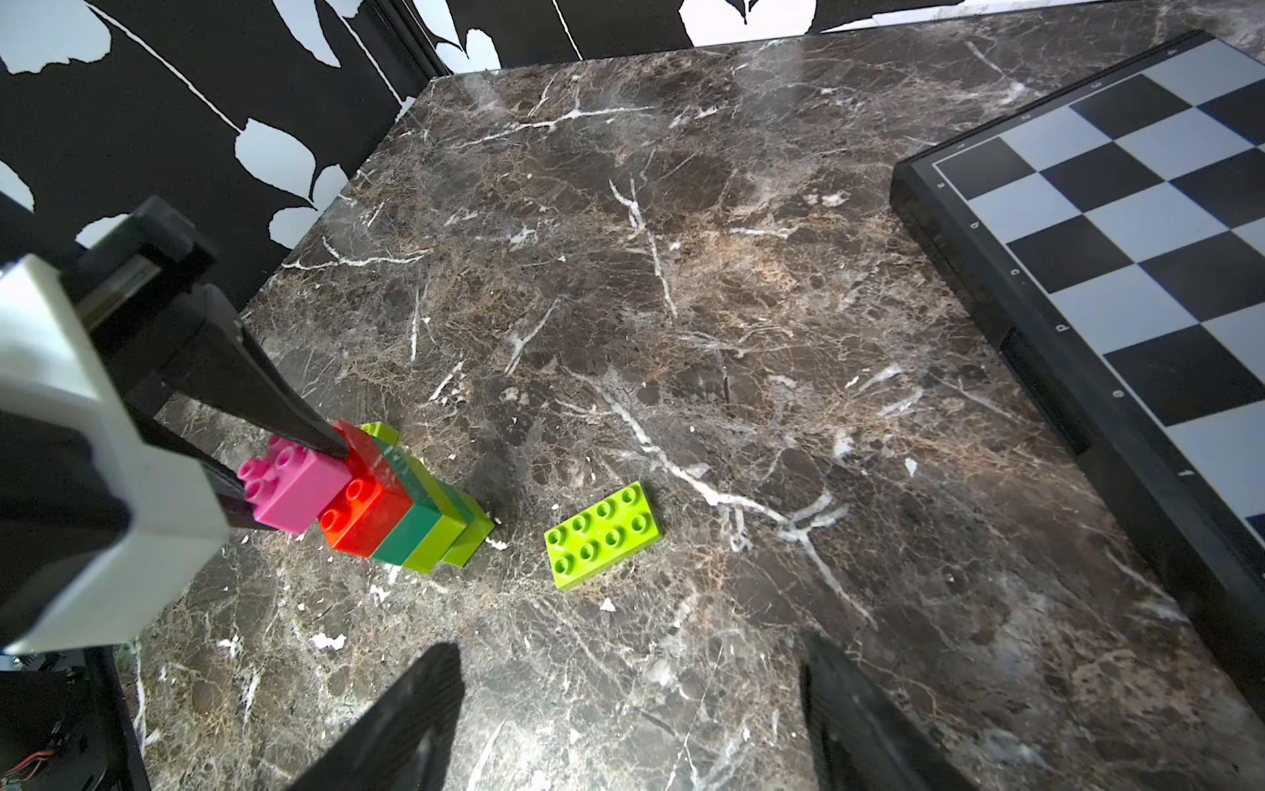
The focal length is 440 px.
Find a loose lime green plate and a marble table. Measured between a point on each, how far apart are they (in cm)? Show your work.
Loose lime green plate: at (601, 534), depth ≈ 24.5 cm
Marble table: at (684, 274), depth ≈ 31.8 cm
Offset in the image plane ≈ 16.4 cm
Depth offset = 31.8 − 24.5 = 7.3 cm
Straight-line distance = √(offset in the image plane² + depth offset²) = √(16.4² + 7.3²) = 18.0 cm
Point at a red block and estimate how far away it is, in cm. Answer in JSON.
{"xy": [383, 506], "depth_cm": 20.2}
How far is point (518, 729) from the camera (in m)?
0.227
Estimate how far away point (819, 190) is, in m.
0.304
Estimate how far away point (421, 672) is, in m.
0.081
